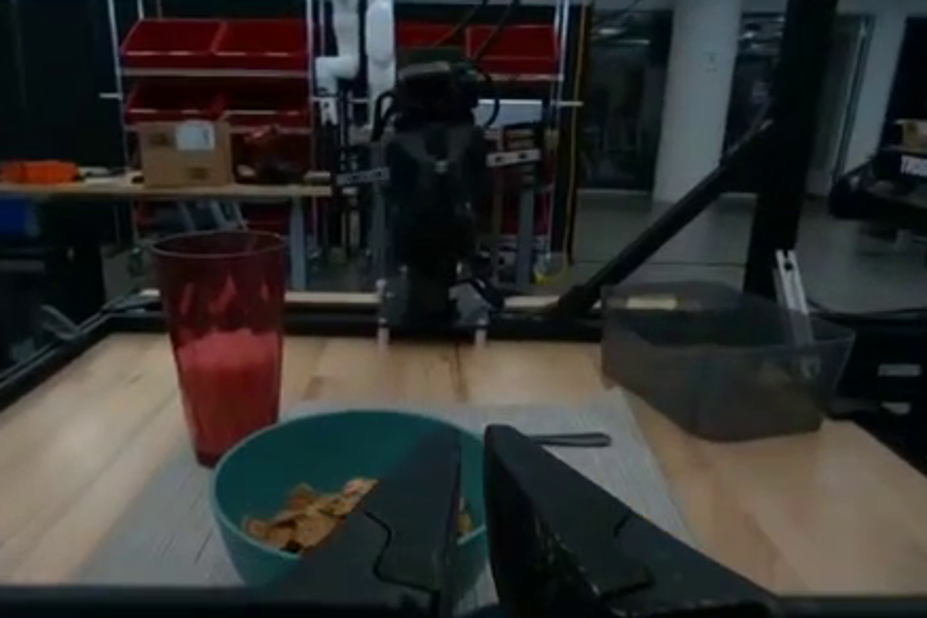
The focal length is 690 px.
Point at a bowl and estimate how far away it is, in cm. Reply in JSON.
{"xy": [322, 449], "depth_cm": 41.8}
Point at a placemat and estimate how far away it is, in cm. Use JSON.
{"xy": [164, 549], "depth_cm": 40.0}
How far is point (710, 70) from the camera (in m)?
5.305
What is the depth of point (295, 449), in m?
0.408
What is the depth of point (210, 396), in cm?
47.1
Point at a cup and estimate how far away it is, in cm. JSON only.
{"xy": [219, 265], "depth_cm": 43.4}
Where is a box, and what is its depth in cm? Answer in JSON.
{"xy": [187, 147], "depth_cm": 276.8}
